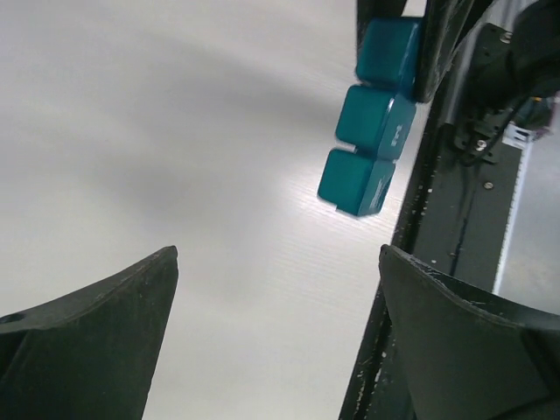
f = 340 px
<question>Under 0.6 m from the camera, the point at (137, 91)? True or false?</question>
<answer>true</answer>
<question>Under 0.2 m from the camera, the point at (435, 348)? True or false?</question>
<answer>true</answer>
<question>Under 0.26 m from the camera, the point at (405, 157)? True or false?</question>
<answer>false</answer>
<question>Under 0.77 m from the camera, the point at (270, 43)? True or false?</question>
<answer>true</answer>
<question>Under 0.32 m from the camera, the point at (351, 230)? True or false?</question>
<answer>false</answer>
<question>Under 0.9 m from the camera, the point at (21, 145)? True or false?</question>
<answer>true</answer>
